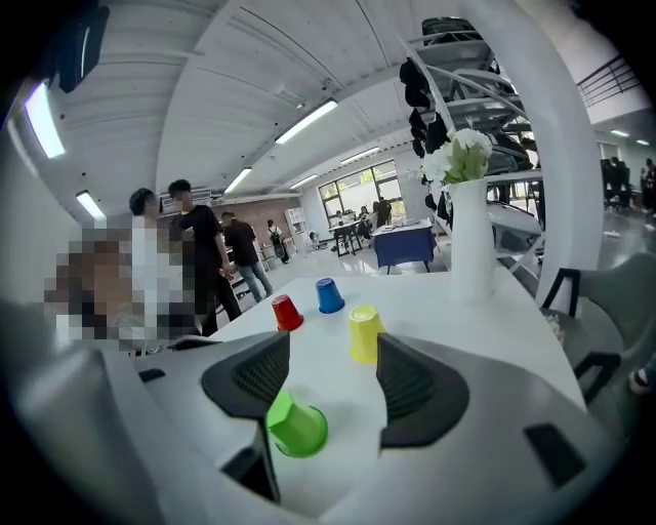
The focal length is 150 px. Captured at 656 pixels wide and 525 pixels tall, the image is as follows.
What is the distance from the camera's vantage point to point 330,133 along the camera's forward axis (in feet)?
9.768

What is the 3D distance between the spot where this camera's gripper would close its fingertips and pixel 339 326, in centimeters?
24.2

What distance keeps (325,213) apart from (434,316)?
545.9 cm

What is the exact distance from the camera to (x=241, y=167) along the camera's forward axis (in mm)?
3141

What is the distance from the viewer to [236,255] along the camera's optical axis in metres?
2.127

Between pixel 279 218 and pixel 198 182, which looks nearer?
pixel 198 182

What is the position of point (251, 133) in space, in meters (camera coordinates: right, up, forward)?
(-1.459, 2.217, 2.108)

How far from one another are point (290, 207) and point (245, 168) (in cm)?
303.9

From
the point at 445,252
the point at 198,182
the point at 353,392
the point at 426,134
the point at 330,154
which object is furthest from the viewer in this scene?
the point at 330,154

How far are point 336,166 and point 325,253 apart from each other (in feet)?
10.023

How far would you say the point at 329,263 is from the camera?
3.696 meters

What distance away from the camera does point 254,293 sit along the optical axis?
232.1 centimetres

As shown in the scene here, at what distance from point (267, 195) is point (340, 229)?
3188mm

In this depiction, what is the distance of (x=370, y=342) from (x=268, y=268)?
16.298ft

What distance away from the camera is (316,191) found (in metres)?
5.286

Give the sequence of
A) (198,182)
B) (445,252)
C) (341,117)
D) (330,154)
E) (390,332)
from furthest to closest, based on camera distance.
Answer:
(330,154) > (198,182) > (341,117) > (445,252) > (390,332)

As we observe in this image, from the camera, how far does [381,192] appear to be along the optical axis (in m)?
5.031

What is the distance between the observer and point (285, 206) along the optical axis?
5632mm

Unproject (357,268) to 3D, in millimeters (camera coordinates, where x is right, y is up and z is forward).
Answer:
(442, -178, 2908)

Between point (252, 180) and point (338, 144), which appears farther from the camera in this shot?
point (252, 180)

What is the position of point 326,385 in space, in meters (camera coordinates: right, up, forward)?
(-0.011, -0.194, 0.198)

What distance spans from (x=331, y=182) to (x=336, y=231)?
7.291ft

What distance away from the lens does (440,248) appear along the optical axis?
2.090 metres

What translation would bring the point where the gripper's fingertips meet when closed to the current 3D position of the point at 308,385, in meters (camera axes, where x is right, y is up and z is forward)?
(-0.034, -0.148, 0.098)

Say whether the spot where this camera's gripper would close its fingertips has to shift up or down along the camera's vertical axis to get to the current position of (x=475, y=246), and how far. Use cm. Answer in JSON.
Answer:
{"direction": "up", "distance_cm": 7.6}

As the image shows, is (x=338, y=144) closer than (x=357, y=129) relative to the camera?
No

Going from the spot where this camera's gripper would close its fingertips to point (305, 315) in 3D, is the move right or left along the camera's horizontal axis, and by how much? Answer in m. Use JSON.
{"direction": "left", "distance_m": 0.070}
